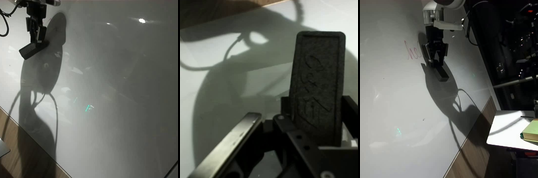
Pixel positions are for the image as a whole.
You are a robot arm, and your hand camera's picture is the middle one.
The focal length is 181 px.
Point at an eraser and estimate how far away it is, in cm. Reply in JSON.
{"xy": [318, 82], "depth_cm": 16.7}
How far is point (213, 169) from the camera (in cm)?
8.0
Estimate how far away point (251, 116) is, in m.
0.121
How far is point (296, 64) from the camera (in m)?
0.180
